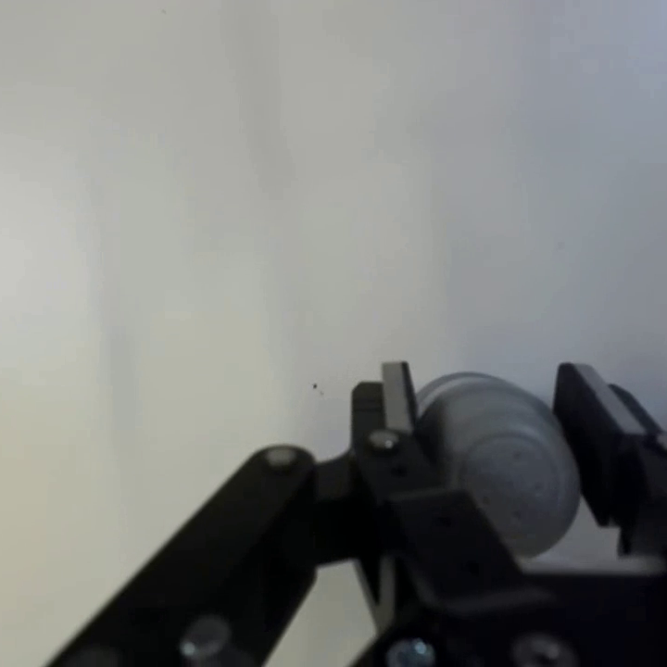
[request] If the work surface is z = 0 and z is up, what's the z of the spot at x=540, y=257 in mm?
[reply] 0
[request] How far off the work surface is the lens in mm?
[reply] 210
